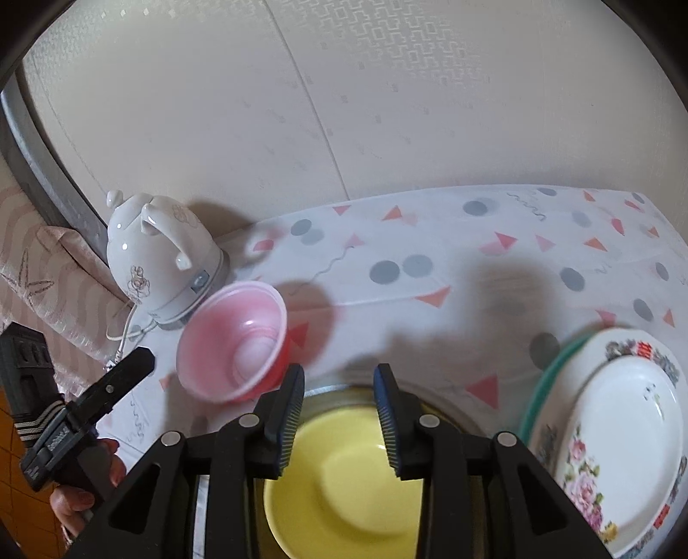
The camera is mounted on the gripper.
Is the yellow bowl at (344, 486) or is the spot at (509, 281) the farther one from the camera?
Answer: The spot at (509, 281), it's more distant.
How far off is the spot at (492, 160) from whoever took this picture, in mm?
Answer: Approximately 290 mm.
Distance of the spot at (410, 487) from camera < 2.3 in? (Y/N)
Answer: N
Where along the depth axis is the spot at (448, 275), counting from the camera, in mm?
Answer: 235 mm from the camera.
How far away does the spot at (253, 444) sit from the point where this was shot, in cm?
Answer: 7.2 cm.
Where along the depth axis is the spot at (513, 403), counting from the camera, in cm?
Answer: Around 14.9 cm.
